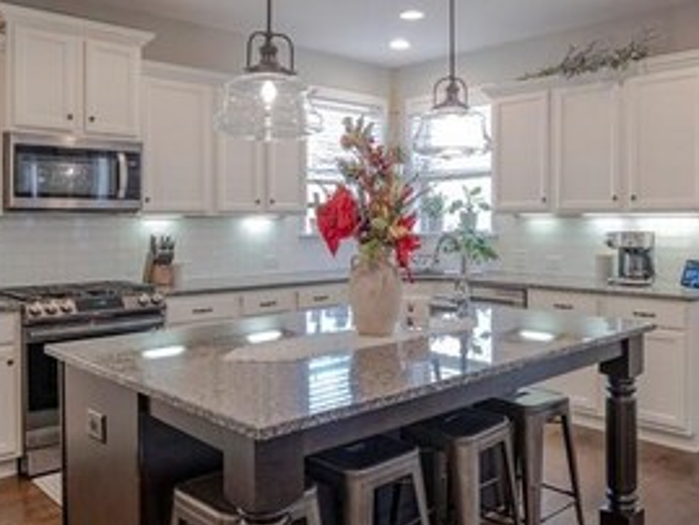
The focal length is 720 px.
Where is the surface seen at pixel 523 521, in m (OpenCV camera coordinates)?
(0.69, 1.00, 2.84)

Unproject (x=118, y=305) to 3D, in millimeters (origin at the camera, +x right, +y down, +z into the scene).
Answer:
(-1308, 234, 4179)

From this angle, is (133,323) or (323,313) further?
(133,323)

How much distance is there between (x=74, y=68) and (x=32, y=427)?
80.1 inches

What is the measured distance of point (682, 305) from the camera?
417cm

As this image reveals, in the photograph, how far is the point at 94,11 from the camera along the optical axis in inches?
186

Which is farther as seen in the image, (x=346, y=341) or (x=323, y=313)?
(x=323, y=313)

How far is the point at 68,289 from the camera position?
4.27 metres

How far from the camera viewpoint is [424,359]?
2.36 meters

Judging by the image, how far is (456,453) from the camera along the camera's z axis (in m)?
2.52

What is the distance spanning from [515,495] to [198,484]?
1277 millimetres

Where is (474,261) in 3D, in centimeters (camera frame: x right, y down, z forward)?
(98, -2, 556)

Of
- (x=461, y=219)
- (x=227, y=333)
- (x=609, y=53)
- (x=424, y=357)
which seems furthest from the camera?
(x=461, y=219)

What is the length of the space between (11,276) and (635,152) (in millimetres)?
3998

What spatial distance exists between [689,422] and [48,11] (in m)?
4.56

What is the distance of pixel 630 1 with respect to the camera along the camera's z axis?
15.0 feet

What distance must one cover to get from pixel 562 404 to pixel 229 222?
10.5 feet

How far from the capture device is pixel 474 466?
2.52 meters

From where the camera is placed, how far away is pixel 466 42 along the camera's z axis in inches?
223

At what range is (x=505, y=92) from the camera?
210 inches

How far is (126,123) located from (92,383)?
2500 mm

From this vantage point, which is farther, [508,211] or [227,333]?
[508,211]

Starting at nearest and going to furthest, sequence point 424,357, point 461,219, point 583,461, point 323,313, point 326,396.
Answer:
point 326,396, point 424,357, point 323,313, point 583,461, point 461,219
